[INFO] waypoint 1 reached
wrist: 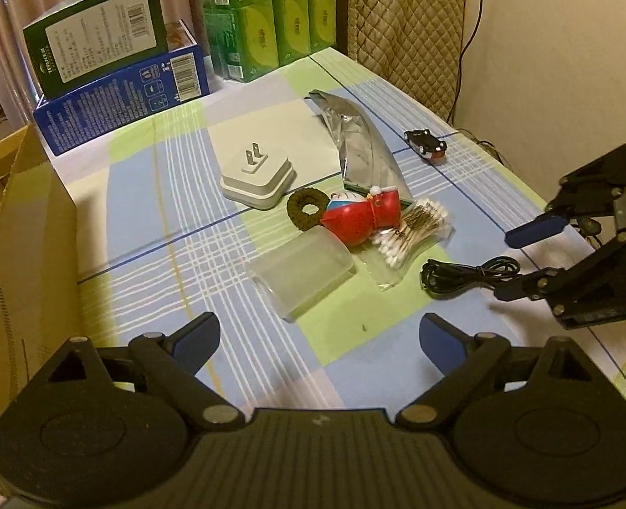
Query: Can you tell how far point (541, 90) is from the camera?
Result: 62.7 centimetres
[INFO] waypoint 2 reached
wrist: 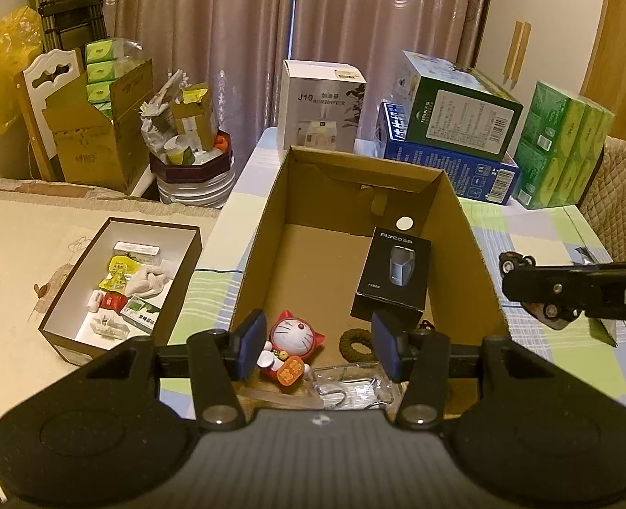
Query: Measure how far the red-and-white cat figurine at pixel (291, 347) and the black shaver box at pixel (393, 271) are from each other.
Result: 15.1 centimetres
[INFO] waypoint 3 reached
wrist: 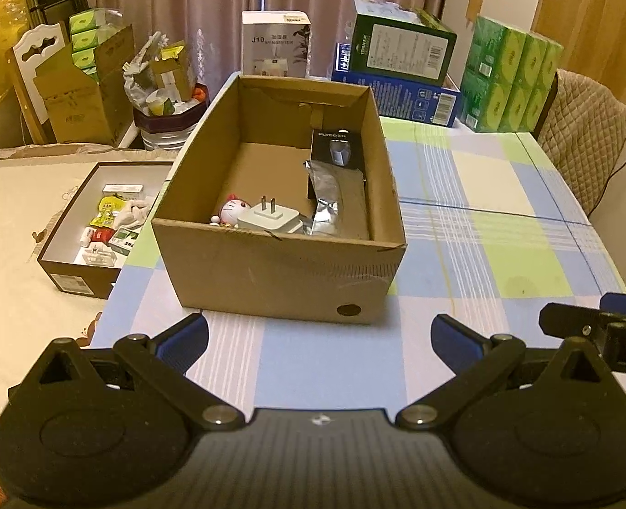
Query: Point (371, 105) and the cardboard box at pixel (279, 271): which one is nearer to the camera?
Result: the cardboard box at pixel (279, 271)
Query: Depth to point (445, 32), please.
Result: 50.4 centimetres
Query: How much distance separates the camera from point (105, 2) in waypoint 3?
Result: 113.6 centimetres
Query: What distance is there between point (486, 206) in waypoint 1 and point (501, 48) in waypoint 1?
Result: 66.5 centimetres
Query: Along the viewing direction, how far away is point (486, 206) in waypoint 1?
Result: 32.3 centimetres
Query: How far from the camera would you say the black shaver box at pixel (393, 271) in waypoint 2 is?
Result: 38.5 centimetres
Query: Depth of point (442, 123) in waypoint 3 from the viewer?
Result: 65.7 centimetres
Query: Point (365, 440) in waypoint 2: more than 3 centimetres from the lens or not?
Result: yes
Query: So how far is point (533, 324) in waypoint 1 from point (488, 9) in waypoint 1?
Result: 83.7 centimetres
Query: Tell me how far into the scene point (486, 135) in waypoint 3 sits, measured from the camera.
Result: 66.7 centimetres
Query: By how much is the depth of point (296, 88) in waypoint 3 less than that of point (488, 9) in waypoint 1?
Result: 15.3 centimetres
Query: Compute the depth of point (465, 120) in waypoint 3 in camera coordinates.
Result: 68.2 centimetres
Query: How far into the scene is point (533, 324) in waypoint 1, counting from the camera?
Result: 24.1 centimetres
